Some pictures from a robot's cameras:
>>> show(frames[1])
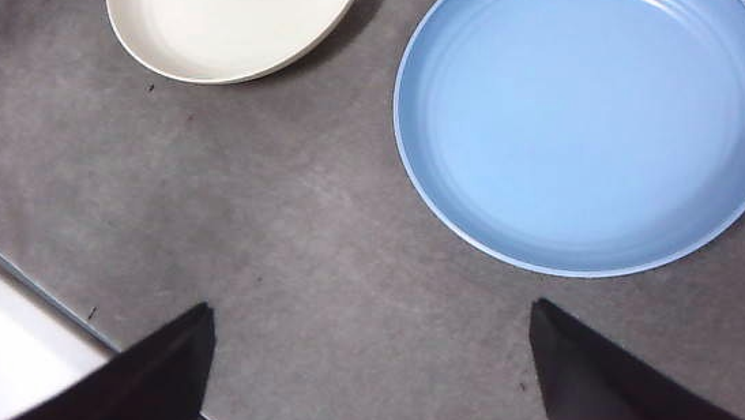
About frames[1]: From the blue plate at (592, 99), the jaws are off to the left as seen in the photo.
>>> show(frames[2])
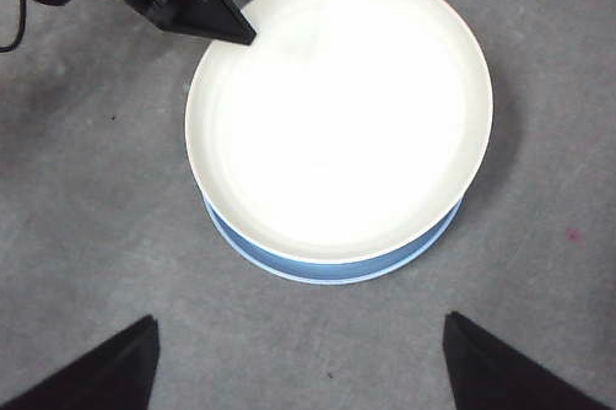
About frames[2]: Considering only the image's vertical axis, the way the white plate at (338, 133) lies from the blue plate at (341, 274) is up.
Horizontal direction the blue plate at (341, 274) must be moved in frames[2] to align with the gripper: left.
